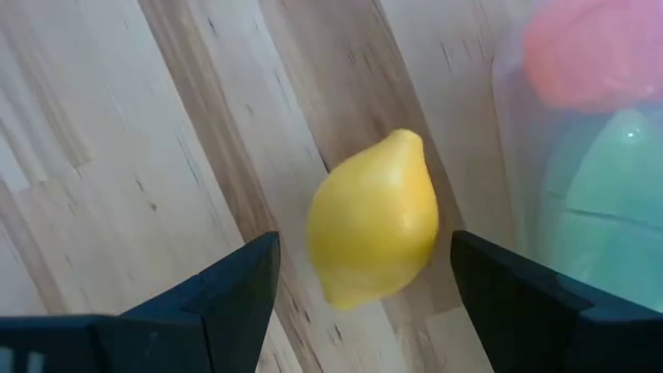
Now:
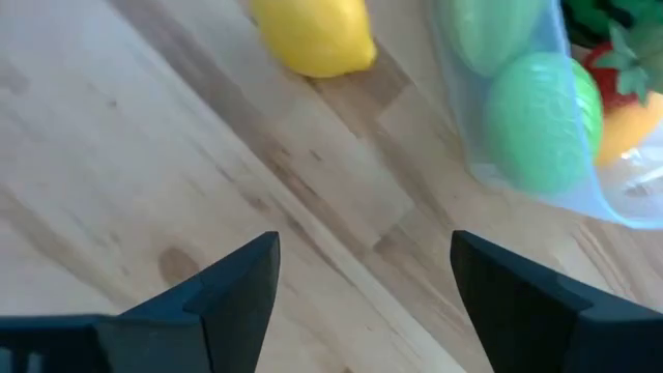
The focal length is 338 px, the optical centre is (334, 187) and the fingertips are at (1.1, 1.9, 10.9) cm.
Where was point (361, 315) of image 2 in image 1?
out of view
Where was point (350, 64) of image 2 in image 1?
[399, 286]
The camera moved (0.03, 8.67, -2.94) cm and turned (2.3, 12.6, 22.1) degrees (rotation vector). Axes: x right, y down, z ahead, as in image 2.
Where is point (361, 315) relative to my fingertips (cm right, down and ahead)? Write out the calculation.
Same point in image 1: out of view, so can't triangulate
Depth ≈ 17.8 cm
Right of the camera = (x - centre x) * depth / focal length = (361 - 334) * 17.8 / 338 = 1.4 cm
Down from the camera = (y - centre y) * depth / focal length = (315 - 187) * 17.8 / 338 = 6.7 cm
From the fingertips = (right, down, depth) - fingertips = (1.4, 6.7, 17.8) - (1.1, 1.9, 10.9) = (0.3, 4.8, 6.9) cm
Between the fingers? no
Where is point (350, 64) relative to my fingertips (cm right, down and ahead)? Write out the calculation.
Same point in image 1: (399, 286)
Lens distortion: small
Corrected for the turn = (399, 286) rotated by (-2.3, -12.6, -22.1) degrees = (360, 280)
Disparity in y = 280 - 64 = 216 px
Pixels from centre = 280 - 187 = 93 px
Depth = (focal length * move down - pixels from centre * move ahead) / disparity = (338 * 8.67 - 93 * (-2.94)) / 216 = (2930.46 - (-273.42)) / 216 = 3203.88 / 216 = 14.8 cm
Right of the camera = (x - centre x) * depth / focal length = (350 - 334) * 14.8 / 338 = 0.7 cm
Down from the camera = (y - centre y) * depth / focal length = (64 - 187) * 14.8 / 338 = -5.4 cm
From the fingertips = (right, down, depth) - fingertips = (0.7, -5.4, 14.8) - (1.1, 1.9, 10.9) = (-0.4, -7.3, 3.9) cm
Between the fingers? no
